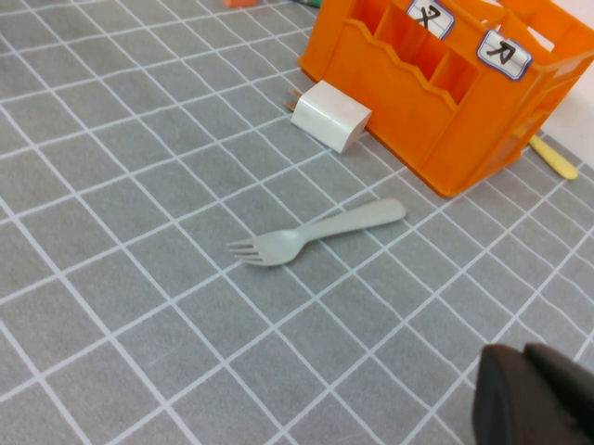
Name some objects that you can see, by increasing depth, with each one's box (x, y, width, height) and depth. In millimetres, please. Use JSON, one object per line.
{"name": "gray plastic fork", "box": [227, 198, 180, 68], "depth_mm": 349}
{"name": "white plastic block", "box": [291, 81, 80, 72], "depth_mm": 430}
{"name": "orange plastic crate", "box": [301, 0, 293, 197], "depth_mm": 431}
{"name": "yellow utensil handle", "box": [529, 135, 49, 45], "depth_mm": 531}

